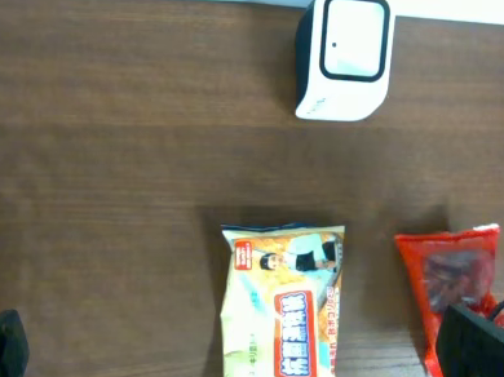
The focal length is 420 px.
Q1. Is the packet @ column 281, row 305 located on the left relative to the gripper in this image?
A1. No

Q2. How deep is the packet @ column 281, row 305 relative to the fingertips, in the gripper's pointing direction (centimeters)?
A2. 25.3 centimeters

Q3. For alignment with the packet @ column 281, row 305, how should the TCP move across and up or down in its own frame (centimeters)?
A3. Right by 4.5 centimeters, then down by 22.2 centimeters

